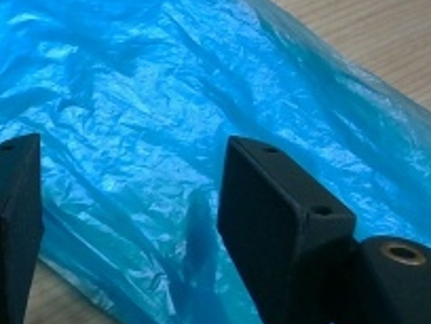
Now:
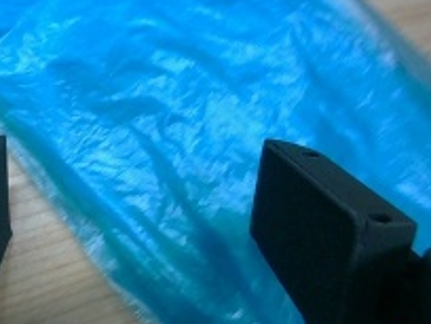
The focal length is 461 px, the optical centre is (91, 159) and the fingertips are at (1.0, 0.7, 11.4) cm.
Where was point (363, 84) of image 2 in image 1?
[234, 44]
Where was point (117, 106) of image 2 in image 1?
[9, 102]
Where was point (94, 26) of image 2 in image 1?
out of view
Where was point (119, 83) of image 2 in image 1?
[9, 80]
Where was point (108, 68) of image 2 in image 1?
out of view
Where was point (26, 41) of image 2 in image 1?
out of view
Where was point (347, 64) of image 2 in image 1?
[218, 29]
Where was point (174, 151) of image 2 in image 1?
[68, 134]
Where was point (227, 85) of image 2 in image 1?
[109, 64]
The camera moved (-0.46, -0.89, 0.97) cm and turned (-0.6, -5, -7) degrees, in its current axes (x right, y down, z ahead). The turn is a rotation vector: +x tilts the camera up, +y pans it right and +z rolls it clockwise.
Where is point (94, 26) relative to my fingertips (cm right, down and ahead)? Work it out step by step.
In image 1: out of view, so can't triangulate
Estimated depth ≈ 13.3 cm
Right of the camera = (x - centre x) · depth / focal length = (94 - 91) · 13.3 / 461 = 0.1 cm
Down from the camera = (y - centre y) · depth / focal length = (26 - 159) · 13.3 / 461 = -3.8 cm
Offset = (right, down, depth) - fingertips = (0.1, -3.8, 13.3) - (1.0, 0.7, 11.4) = (-0.9, -4.5, 1.9) cm
Is that point where the fingertips would close? no
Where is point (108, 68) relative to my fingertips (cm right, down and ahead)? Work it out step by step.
In image 1: out of view, so can't triangulate
Estimated depth ≈ 12.8 cm
Right of the camera = (x - centre x) · depth / focal length = (108 - 91) · 12.8 / 461 = 0.5 cm
Down from the camera = (y - centre y) · depth / focal length = (68 - 159) · 12.8 / 461 = -2.5 cm
Offset = (right, down, depth) - fingertips = (0.5, -2.5, 12.8) - (1.0, 0.7, 11.4) = (-0.5, -3.2, 1.4) cm
Is that point where the fingertips would close? no
